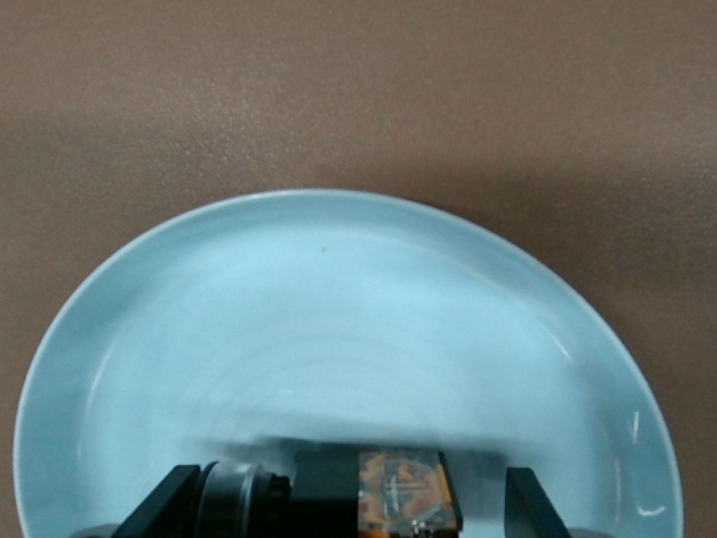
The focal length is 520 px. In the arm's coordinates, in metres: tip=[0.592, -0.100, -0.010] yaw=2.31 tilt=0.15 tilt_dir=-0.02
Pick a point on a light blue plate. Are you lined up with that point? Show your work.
Light blue plate: pixel (271, 322)
Where the gripper would land: (353, 495)
Offset right in the image ~ -0.020 m
Offset up in the image ~ 0.060 m
Image right, in the arm's axes = (cos(yaw), sin(yaw)) = (cos(2.31), sin(2.31)) = (-0.674, 0.739)
Image up, in the arm's axes = (-sin(yaw), cos(yaw)) = (-0.739, -0.674)
Move = offset right * image right + offset up * image up = -0.020 * (-0.674, 0.739) + 0.060 * (-0.739, -0.674) = (-0.031, -0.055) m
Goal = tip + move = (0.592, -0.100) + (-0.031, -0.055) = (0.561, -0.155) m
Distance to move = sqrt((-0.031)**2 + (-0.055)**2) = 0.063 m
Lined up (within 0.02 m)? 0.063 >= 0.02, so no
